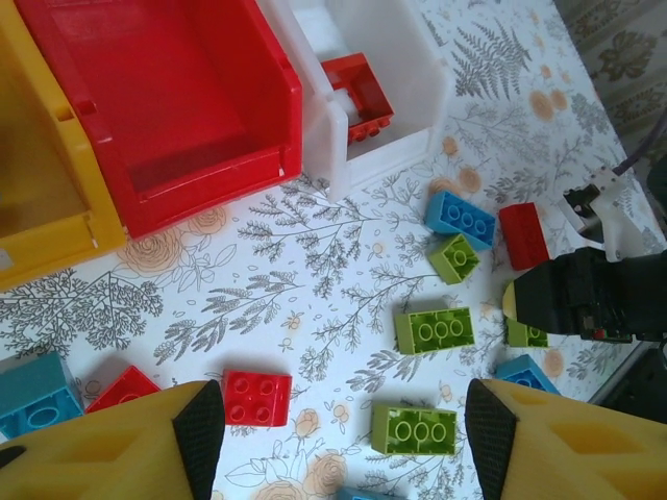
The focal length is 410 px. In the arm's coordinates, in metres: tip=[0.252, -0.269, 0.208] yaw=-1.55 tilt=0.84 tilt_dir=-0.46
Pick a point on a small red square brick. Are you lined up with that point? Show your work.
Small red square brick: pixel (257, 398)
Spot straight below the gripper: (206, 378)
Error right in the picture ≈ 0.029 m
Error up in the picture ≈ -0.013 m
Picture right, in the arm's axes = (cos(yaw), sin(yaw)) = (cos(-1.55), sin(-1.55)) = (0.021, -1.000)
Picture up, in the arm's axes = (-sin(yaw), cos(yaw)) = (1.000, 0.021)
Move = error right · picture right + error up · picture up = 0.029 · (0.021, -1.000) + (-0.013) · (1.000, 0.021) = (-0.012, -0.029) m
Goal = tip + move = (0.252, -0.269) + (-0.012, -0.029) = (0.240, -0.298) m
Length of the move = √((-0.012)² + (-0.029)²) = 0.031 m
Lined up (within 0.02 m)? 0.031 ≥ 0.02, so no
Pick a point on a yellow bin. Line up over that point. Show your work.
Yellow bin: pixel (42, 177)
Spot straight below the gripper: (206, 378)
Error right in the picture ≈ -0.105 m
Error up in the picture ≈ 0.117 m
Picture right, in the arm's axes = (cos(yaw), sin(yaw)) = (cos(-1.55), sin(-1.55)) = (0.021, -1.000)
Picture up, in the arm's axes = (-sin(yaw), cos(yaw)) = (1.000, 0.021)
Move = error right · picture right + error up · picture up = -0.105 · (0.021, -1.000) + 0.117 · (1.000, 0.021) = (0.115, 0.107) m
Goal = tip + move = (0.252, -0.269) + (0.115, 0.107) = (0.367, -0.162) m
Length of the move = √(0.115² + 0.107²) = 0.157 m
Lined up to begin with (within 0.02 m)? 0.157 ≥ 0.02, so no
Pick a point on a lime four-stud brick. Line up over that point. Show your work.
Lime four-stud brick: pixel (414, 428)
Spot straight below the gripper: (206, 378)
Error right in the picture ≈ 0.146 m
Error up in the picture ≈ -0.039 m
Picture right, in the arm's axes = (cos(yaw), sin(yaw)) = (cos(-1.55), sin(-1.55)) = (0.021, -1.000)
Picture up, in the arm's axes = (-sin(yaw), cos(yaw)) = (1.000, 0.021)
Move = error right · picture right + error up · picture up = 0.146 · (0.021, -1.000) + (-0.039) · (1.000, 0.021) = (-0.036, -0.147) m
Goal = tip + move = (0.252, -0.269) + (-0.036, -0.147) = (0.216, -0.416) m
Length of the move = √((-0.036)² + (-0.147)²) = 0.151 m
Lined up to begin with (within 0.02 m)? 0.151 ≥ 0.02, so no
